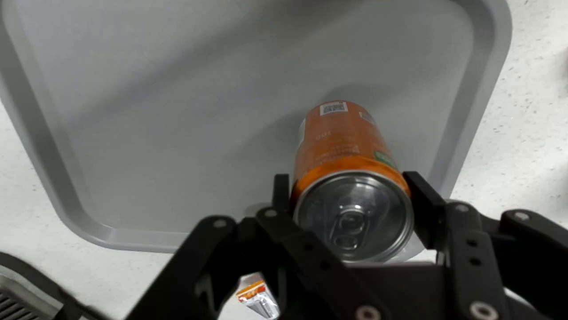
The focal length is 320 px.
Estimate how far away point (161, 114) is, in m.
0.300
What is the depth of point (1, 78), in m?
0.273
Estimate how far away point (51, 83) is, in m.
0.289
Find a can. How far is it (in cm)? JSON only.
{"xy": [352, 203], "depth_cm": 14.5}
